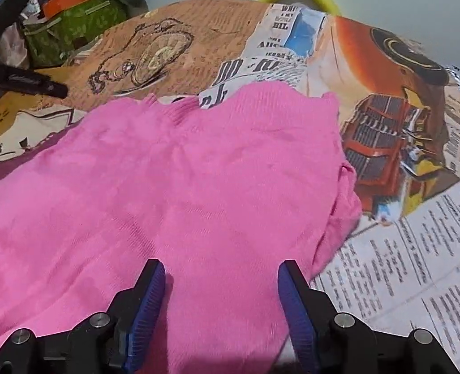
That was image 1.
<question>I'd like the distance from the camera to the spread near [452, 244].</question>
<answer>The spread near [452, 244] has a depth from the camera of 12.1 centimetres.</answer>
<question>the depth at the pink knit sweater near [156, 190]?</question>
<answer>The pink knit sweater near [156, 190] has a depth from the camera of 15.6 centimetres.</answer>
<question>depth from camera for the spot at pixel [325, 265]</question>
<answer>The camera's distance to the spot at pixel [325, 265] comes out to 13.4 centimetres.</answer>
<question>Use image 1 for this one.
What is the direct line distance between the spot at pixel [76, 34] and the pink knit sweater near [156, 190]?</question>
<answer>Straight-line distance, the spot at pixel [76, 34] to the pink knit sweater near [156, 190]: 145.0 centimetres.</answer>
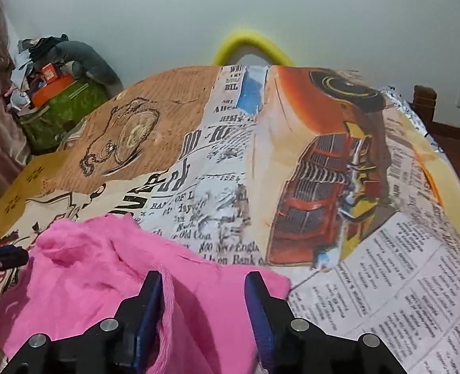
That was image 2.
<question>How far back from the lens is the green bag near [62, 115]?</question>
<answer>The estimated depth of the green bag near [62, 115] from the camera is 117.2 centimetres.</answer>
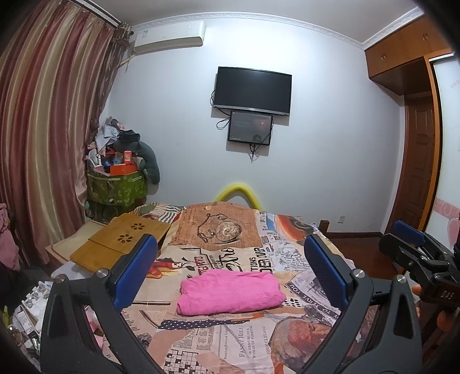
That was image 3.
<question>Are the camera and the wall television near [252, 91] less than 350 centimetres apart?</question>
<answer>Yes.</answer>
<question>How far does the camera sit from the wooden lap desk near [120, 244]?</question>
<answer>The estimated depth of the wooden lap desk near [120, 244] from the camera is 66.5 centimetres.</answer>
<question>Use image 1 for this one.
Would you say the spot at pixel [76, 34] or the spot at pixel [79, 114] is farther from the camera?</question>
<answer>Of the pair the spot at pixel [76, 34] and the spot at pixel [79, 114], the one farther out is the spot at pixel [76, 34].</answer>
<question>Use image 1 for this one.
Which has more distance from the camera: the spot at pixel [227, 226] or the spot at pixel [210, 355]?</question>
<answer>Depth comparison of the spot at pixel [210, 355] and the spot at pixel [227, 226]: the farther is the spot at pixel [227, 226].</answer>
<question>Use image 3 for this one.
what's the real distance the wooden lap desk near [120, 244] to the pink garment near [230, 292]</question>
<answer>The real-world distance between the wooden lap desk near [120, 244] and the pink garment near [230, 292] is approximately 57.1 centimetres.</answer>
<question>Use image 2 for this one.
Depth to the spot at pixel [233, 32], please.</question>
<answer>Along the camera's viewing axis, the spot at pixel [233, 32] is 108.9 centimetres out.</answer>
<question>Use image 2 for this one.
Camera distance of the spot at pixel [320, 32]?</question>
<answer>Seen from the camera, the spot at pixel [320, 32] lies at a depth of 97.4 centimetres.</answer>
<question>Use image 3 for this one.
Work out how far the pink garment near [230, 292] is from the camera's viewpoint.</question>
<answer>The distance from the camera to the pink garment near [230, 292] is 39.5 centimetres.</answer>
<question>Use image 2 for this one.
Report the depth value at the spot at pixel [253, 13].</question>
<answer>The camera sees the spot at pixel [253, 13] at a depth of 99.2 centimetres.</answer>
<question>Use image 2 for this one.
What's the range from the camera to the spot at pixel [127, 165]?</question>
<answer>The spot at pixel [127, 165] lies at roughly 42.6 centimetres from the camera.</answer>
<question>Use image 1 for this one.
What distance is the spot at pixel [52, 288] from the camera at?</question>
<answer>The z-distance from the camera to the spot at pixel [52, 288] is 11.7 centimetres.</answer>
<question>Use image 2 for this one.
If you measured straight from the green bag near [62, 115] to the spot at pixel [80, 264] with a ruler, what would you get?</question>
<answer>A straight line from the green bag near [62, 115] to the spot at pixel [80, 264] would be 141.1 centimetres long.</answer>
